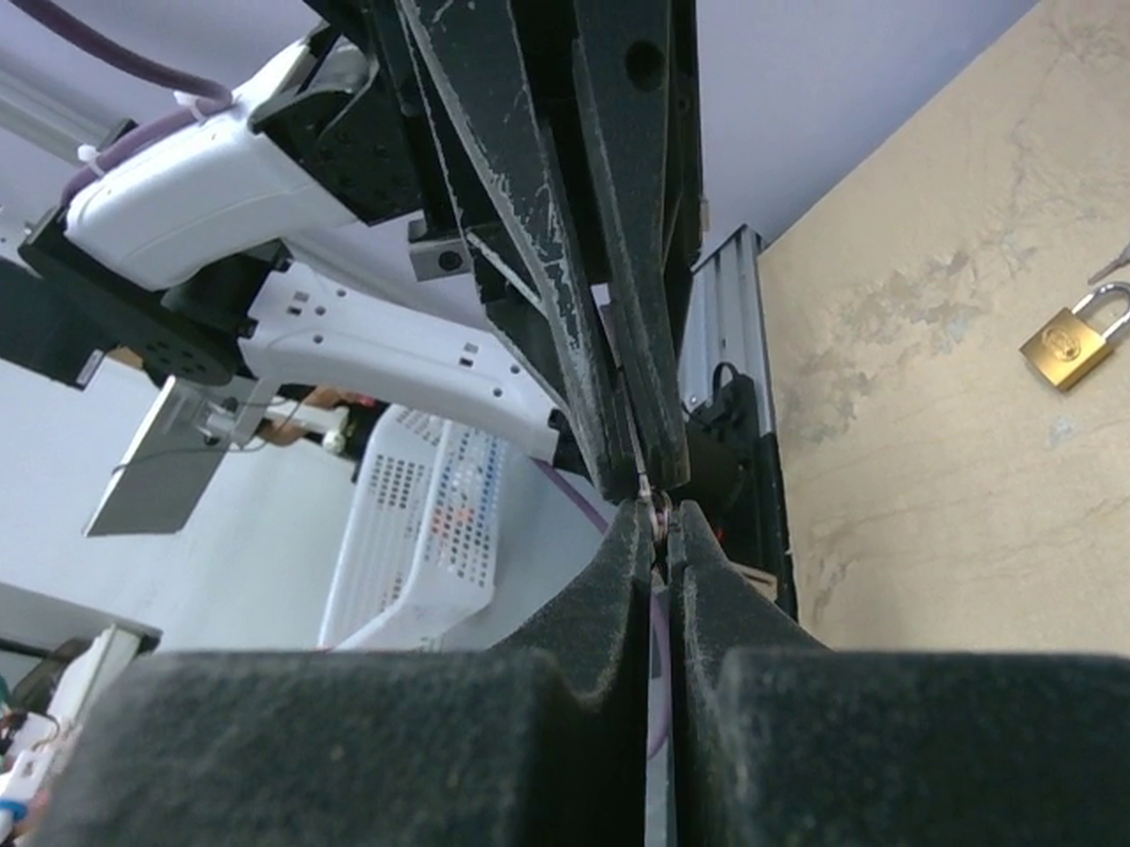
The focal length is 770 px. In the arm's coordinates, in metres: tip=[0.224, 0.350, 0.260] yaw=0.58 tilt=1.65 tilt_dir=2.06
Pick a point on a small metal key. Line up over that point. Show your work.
Small metal key: pixel (655, 510)
Where the gripper would land: (661, 514)
Offset right in the image ≈ 0.008 m
Offset up in the image ≈ -0.008 m
Image right, in the arm's axes = (cos(yaw), sin(yaw)) = (cos(0.58), sin(0.58)) = (0.836, 0.548)
Image up, in the arm's axes = (-sin(yaw), cos(yaw)) = (-0.548, 0.836)
Move = offset right · image right + offset up · image up = 0.008 · (0.836, 0.548) + (-0.008) · (-0.548, 0.836) = (0.011, -0.002) m
Goal = tip + move = (0.224, 0.350) + (0.011, -0.002) = (0.235, 0.348) m
Length of the move = √(0.011² + (-0.002)²) = 0.011 m
Lined up already (within 0.02 m)? 0.011 < 0.02, so yes
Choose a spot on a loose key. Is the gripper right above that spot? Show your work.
Loose key: pixel (1129, 251)
Where the gripper would land: (661, 514)
Offset right in the image ≈ 0.081 m
Offset up in the image ≈ 0.244 m
Image right, in the arm's axes = (cos(yaw), sin(yaw)) = (cos(0.58), sin(0.58)) = (0.836, 0.548)
Image up, in the arm's axes = (-sin(yaw), cos(yaw)) = (-0.548, 0.836)
Move = offset right · image right + offset up · image up = 0.081 · (0.836, 0.548) + 0.244 · (-0.548, 0.836) = (-0.066, 0.248) m
Goal = tip + move = (0.224, 0.350) + (-0.066, 0.248) = (0.158, 0.598) m
Length of the move = √((-0.066)² + 0.248²) = 0.257 m
Lined up (within 0.02 m)? 0.257 ≥ 0.02, so no
